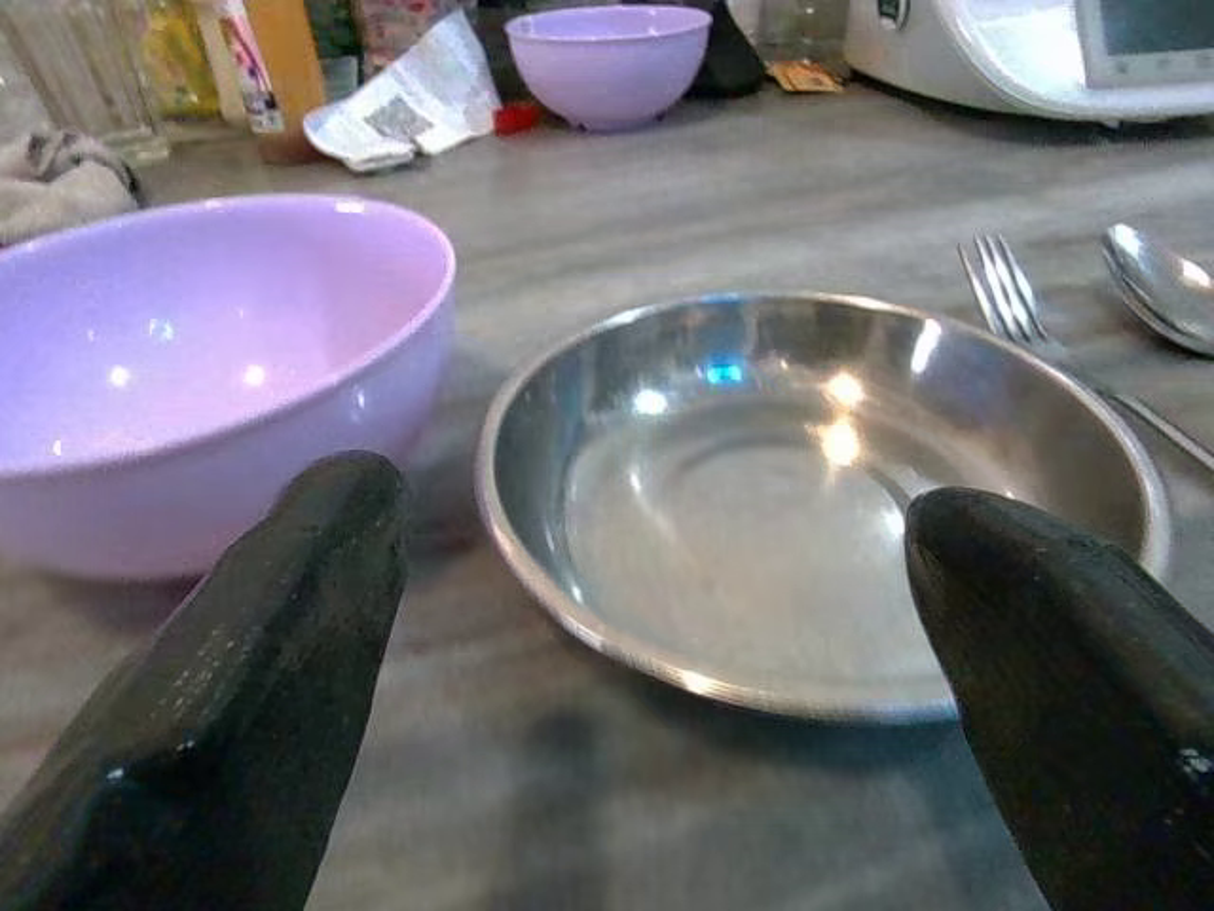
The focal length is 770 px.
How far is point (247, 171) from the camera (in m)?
0.488
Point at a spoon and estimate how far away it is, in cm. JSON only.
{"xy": [1165, 285], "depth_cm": 27.1}
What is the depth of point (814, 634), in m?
0.172
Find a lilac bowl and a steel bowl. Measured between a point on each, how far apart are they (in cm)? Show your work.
Lilac bowl: pixel (609, 67), depth ≈ 47.8 cm
Steel bowl: pixel (702, 469), depth ≈ 21.7 cm
Gap in the image plane ≈ 24.6 cm
Depth gap = 47.8 - 21.7 = 26.1 cm
Straight-line distance = √(gap in the image plane² + depth gap²) = √(24.6² + 26.1²) = 35.9 cm
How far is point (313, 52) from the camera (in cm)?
47.3
